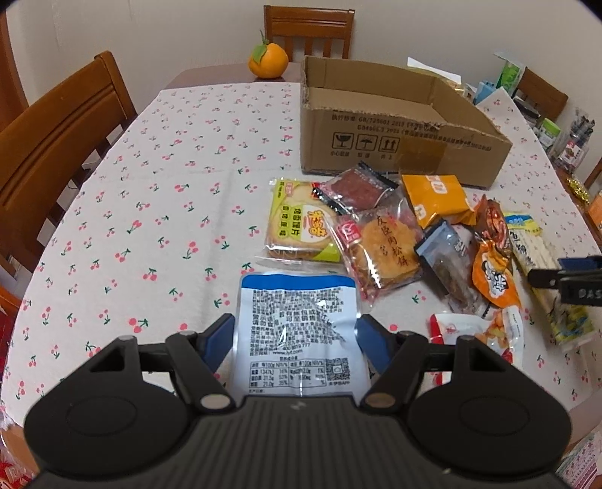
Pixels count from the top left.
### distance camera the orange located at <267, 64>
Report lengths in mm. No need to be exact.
Its depth is about 454 mm.

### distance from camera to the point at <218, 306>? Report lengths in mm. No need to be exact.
About 198 mm.

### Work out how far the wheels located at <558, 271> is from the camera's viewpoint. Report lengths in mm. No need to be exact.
I can't see the wheels here.

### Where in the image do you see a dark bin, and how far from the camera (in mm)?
I don't see the dark bin anywhere in the frame.

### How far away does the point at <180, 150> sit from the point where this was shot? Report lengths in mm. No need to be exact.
The point at <180, 150> sits about 321 mm away.

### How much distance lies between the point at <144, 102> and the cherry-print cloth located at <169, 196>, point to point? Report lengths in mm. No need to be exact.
The distance is about 1386 mm.

